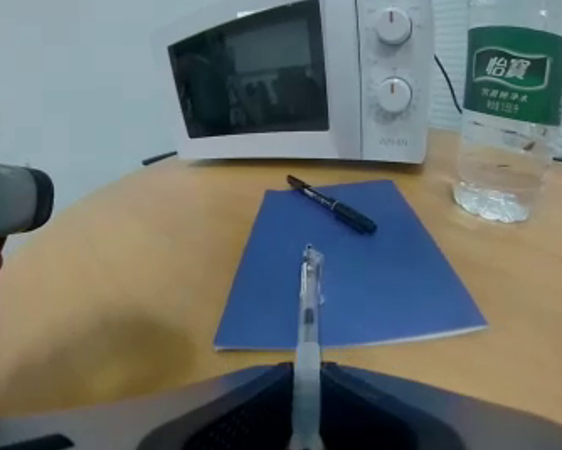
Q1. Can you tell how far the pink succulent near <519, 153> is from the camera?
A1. no pink succulent in this image

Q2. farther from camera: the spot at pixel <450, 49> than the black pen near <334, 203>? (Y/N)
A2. Y

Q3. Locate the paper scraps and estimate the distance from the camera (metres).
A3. not in frame

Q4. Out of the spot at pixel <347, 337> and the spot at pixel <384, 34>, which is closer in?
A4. the spot at pixel <347, 337>

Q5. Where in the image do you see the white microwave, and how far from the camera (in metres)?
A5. <302, 83>, 0.31 metres

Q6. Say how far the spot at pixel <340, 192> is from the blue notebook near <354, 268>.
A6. 0.13 metres

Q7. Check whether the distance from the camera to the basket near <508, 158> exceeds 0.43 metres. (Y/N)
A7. basket not found

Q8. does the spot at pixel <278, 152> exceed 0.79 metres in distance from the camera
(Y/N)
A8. N

